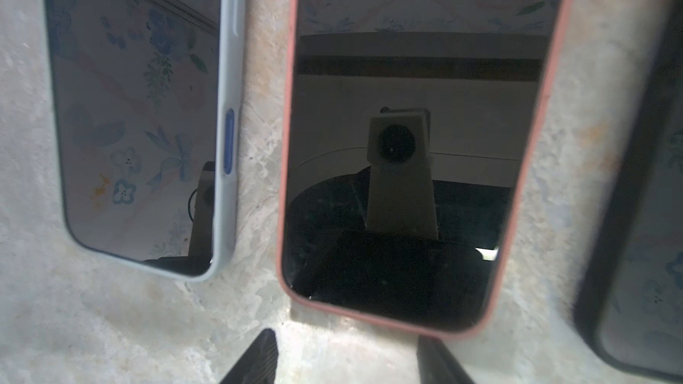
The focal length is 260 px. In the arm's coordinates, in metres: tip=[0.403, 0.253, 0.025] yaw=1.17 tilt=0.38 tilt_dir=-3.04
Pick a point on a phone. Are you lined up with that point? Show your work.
Phone: pixel (146, 31)
Where the gripper would land: (348, 330)
Gap right in the picture ≈ -0.065 m
Gap up in the picture ≈ 0.103 m
Picture right, in the arm's axes = (cos(yaw), sin(yaw)) = (cos(1.17), sin(1.17)) = (0.390, 0.921)
Picture up, in the arm's axes = (-sin(yaw), cos(yaw)) = (-0.921, 0.390)
Move = gap right × picture right + gap up × picture up = -0.065 × (0.390, 0.921) + 0.103 × (-0.921, 0.390) = (-0.120, -0.020) m
Goal = tip + move = (0.403, 0.253) + (-0.120, -0.020) = (0.283, 0.233) m
Distance to move = √((-0.120)² + (-0.020)²) = 0.122 m
Lined up (within 0.02 m)? 0.122 ≥ 0.02, so no
